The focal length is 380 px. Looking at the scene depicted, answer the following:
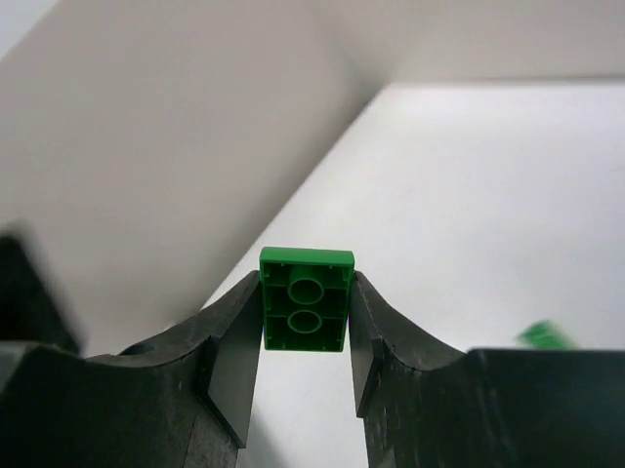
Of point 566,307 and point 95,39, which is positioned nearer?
point 566,307

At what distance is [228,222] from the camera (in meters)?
0.900

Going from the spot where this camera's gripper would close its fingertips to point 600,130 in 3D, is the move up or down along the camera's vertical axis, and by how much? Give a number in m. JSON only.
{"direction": "up", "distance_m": 0.153}

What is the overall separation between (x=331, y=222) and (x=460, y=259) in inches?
11.28

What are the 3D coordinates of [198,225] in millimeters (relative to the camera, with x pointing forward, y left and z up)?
(867, 277, 13)

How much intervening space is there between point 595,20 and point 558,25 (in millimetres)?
47

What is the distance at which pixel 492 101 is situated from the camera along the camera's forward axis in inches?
25.98

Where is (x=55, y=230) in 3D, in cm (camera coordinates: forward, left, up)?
(72.4, 50.8, 0.1)

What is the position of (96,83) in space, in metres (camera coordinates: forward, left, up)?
(0.697, 0.413, 0.272)

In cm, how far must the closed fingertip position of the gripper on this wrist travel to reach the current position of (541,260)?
40.1

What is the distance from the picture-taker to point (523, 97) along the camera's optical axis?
24.51 inches

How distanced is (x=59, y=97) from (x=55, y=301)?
1.815ft

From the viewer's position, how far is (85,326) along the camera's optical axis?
0.796 m

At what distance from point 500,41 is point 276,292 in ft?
2.166

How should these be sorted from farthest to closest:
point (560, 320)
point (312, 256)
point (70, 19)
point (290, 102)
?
point (290, 102) → point (70, 19) → point (560, 320) → point (312, 256)

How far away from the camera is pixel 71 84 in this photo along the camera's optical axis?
67.9 cm

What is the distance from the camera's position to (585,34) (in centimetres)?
52.0

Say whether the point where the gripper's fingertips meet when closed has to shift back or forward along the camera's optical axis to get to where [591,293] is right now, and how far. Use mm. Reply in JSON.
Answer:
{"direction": "forward", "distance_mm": 247}

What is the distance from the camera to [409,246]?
0.586 m

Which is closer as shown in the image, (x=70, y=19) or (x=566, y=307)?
(x=566, y=307)

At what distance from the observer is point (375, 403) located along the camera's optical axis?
2.87 inches

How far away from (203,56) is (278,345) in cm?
78.2

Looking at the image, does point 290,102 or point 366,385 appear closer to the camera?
point 366,385

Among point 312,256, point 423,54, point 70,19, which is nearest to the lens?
point 312,256

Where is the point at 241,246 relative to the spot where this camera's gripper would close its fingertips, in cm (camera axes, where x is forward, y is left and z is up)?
(78.4, 18.7, -1.7)

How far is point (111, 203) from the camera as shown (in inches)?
30.06

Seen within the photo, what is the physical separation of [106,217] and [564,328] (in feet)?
2.586
